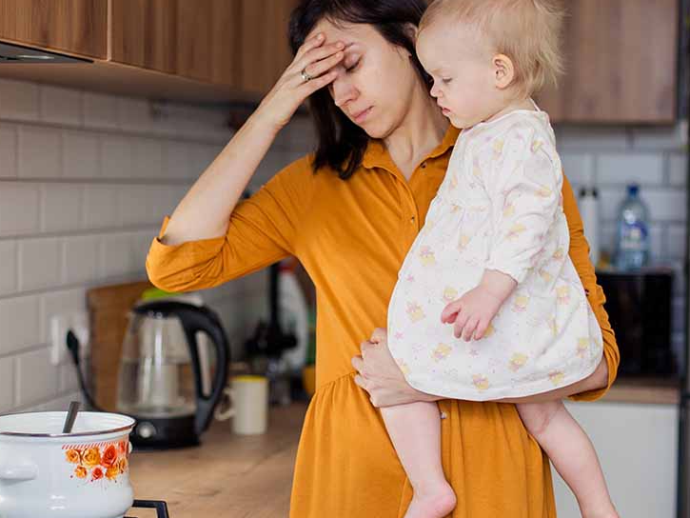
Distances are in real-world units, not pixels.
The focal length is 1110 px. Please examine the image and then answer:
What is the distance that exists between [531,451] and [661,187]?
1.95 meters

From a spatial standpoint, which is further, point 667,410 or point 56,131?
point 667,410

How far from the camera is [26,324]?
2.04 metres

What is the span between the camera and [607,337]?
1491mm

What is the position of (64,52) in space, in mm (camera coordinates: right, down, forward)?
(-378, -277, 1492)

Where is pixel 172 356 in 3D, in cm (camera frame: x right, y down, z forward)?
(-34, 19, 221)

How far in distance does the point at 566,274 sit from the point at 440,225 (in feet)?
0.57

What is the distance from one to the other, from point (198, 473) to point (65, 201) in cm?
61

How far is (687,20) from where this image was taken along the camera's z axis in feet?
9.72

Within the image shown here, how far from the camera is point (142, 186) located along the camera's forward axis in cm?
252

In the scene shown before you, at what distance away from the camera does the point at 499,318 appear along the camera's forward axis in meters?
1.34

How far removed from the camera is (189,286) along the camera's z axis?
1549mm

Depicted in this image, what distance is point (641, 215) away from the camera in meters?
3.13

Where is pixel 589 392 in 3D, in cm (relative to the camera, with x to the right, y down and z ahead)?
(34, 18, 153)

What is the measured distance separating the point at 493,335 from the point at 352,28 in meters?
0.48

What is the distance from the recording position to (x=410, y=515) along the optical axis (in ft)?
4.54

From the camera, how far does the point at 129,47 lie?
1656 mm

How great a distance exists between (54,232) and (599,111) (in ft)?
4.81

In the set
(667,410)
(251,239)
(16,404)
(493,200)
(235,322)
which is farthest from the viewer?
(235,322)

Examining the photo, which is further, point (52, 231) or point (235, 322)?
point (235, 322)

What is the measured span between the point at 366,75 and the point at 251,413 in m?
1.01

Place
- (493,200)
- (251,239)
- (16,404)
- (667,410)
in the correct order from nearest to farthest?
(493,200) < (251,239) < (16,404) < (667,410)
